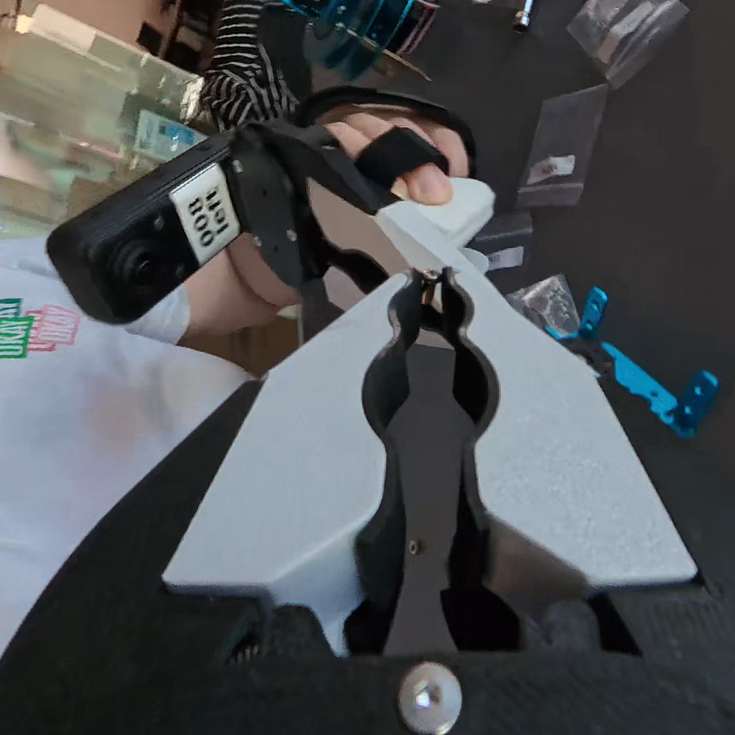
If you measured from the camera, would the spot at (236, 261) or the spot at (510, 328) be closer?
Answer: The spot at (510, 328)
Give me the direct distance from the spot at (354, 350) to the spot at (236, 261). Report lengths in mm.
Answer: Approximately 383 mm
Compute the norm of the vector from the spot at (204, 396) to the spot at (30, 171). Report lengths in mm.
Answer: Approximately 4579 mm
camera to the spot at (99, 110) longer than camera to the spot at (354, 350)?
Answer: Yes
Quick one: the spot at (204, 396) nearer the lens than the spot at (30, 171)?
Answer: Yes
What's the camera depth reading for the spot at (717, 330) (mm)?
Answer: Approximately 174 mm
